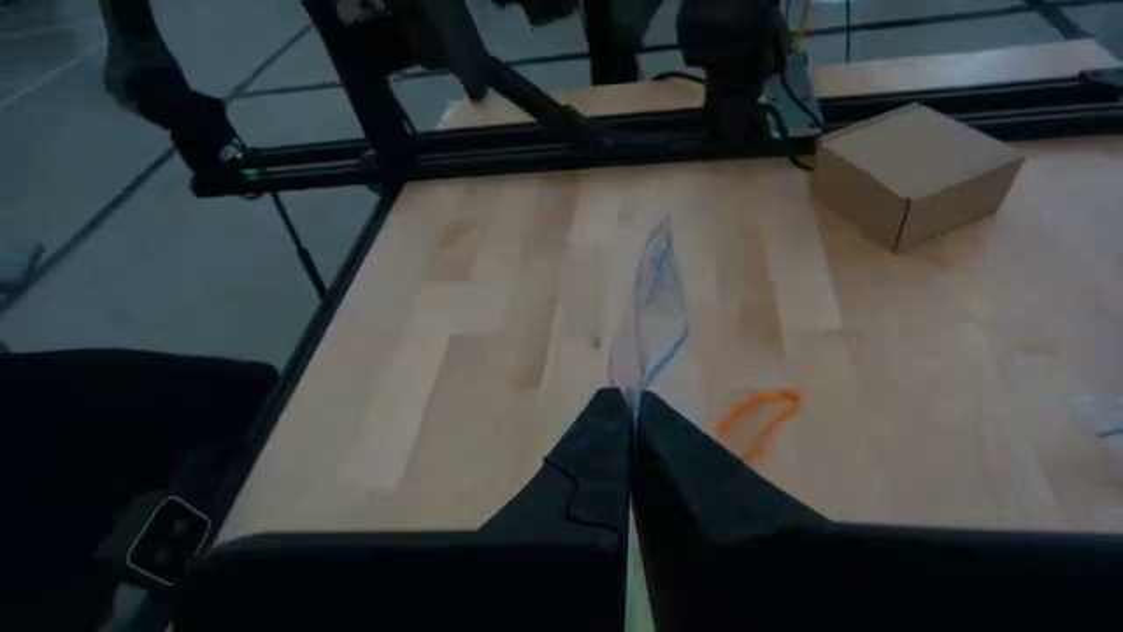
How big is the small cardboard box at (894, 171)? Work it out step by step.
Physical size ≈ 14.1 cm
Edges: (823, 138), (986, 215)
Apparent size = sqrt((986 - 823)^2 + (215 - 138)^2) = 180 px
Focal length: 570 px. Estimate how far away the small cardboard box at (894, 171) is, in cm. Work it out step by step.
Distance from the camera = focal length * physical size / apparent size = 570 * 14.1 / 180 = 44.6 cm
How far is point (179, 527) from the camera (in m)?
0.350
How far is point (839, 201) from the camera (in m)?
0.481
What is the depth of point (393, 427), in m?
0.415
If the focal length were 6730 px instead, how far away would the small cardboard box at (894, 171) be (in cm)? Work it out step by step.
Distance from the camera = focal length * physical size / apparent size = 6730 * 14.1 / 180 = 527.2 cm
